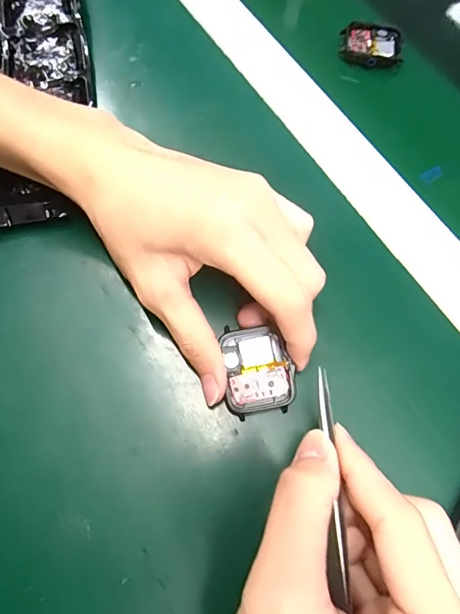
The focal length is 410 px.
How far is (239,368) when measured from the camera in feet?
0.716

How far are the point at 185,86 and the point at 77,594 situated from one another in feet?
1.049

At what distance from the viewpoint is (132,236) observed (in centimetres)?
20.3

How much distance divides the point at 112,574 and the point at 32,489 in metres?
0.056

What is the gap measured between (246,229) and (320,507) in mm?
111

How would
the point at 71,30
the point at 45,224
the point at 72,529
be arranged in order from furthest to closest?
1. the point at 71,30
2. the point at 45,224
3. the point at 72,529

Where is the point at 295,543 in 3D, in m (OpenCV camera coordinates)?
(0.022, 0.081, 0.141)

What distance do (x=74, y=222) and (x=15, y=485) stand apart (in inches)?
5.73

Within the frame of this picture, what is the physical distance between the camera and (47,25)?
12.01 inches

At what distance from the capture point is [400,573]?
5.25 inches

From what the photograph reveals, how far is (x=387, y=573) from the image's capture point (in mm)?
136

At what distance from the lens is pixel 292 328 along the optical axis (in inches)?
7.68

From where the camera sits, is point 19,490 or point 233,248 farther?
point 19,490

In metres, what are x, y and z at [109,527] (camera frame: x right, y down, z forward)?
(-0.058, 0.106, 0.200)

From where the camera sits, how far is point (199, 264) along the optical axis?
0.208 metres

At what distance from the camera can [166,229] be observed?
7.67 inches

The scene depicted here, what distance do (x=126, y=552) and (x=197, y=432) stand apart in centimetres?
6.3

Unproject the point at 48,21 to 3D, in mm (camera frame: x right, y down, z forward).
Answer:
(-134, -210, 306)

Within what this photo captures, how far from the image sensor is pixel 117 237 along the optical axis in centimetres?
20.8

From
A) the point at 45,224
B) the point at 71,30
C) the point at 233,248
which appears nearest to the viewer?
the point at 233,248

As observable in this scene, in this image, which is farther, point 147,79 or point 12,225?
point 147,79

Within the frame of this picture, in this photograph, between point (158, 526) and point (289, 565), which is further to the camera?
point (158, 526)
